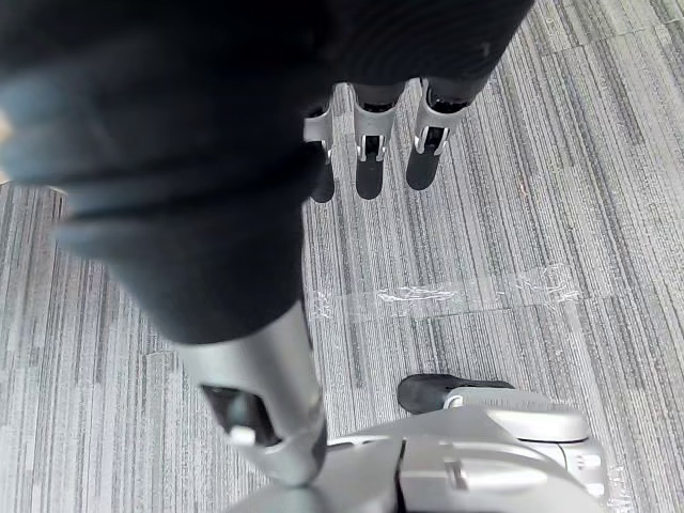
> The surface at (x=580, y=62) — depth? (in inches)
22.0 in.
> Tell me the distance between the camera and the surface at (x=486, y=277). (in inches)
21.4 in.
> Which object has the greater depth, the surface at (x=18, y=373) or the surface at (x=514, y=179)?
The surface at (x=18, y=373).
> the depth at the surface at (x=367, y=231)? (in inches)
24.6 in.
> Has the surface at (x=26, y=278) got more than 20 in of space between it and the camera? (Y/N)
Y.
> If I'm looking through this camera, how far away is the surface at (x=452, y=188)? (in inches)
23.1 in.
